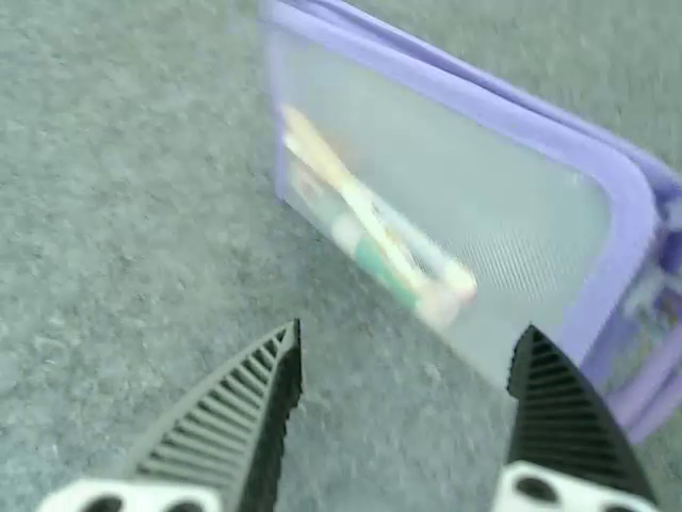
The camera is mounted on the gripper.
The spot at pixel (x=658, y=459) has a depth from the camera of 12 in.
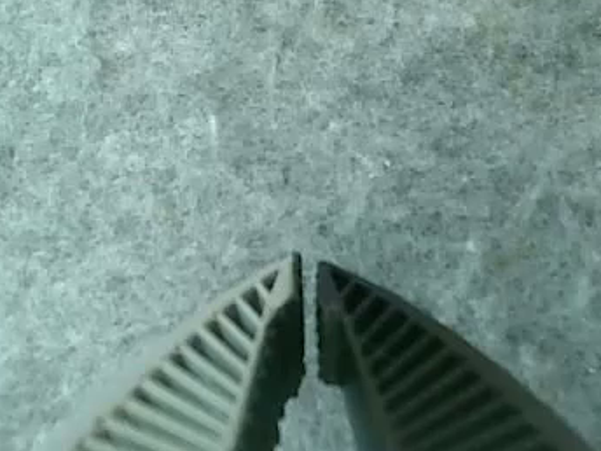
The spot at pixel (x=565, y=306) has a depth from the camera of 6 in.
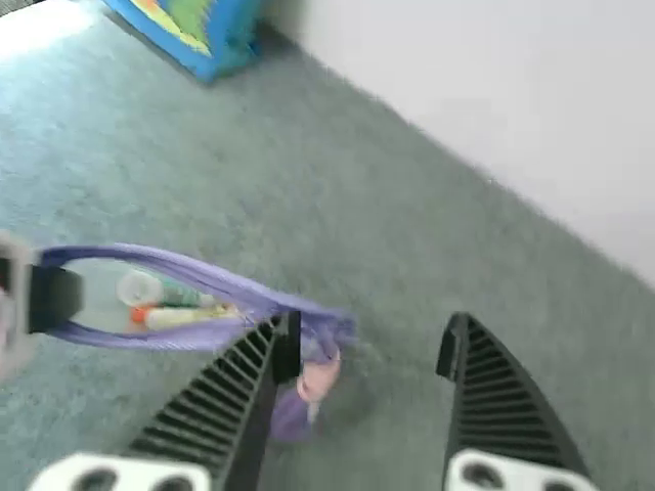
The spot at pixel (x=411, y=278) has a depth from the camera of 17 in.
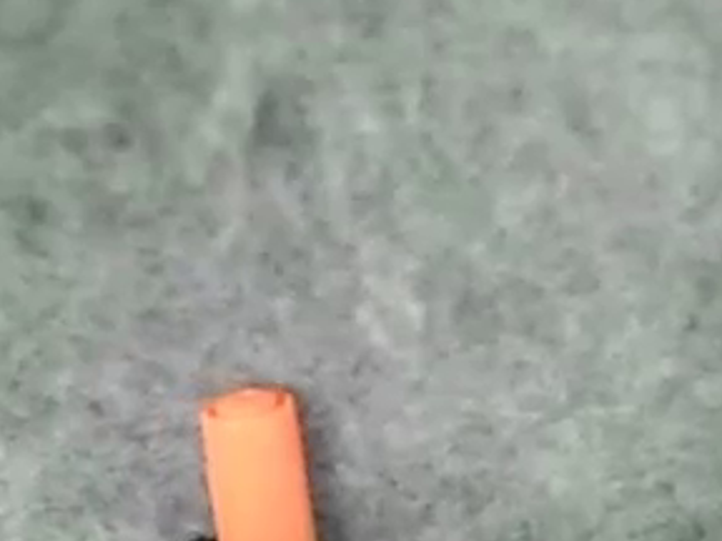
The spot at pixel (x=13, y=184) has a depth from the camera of 4 in.
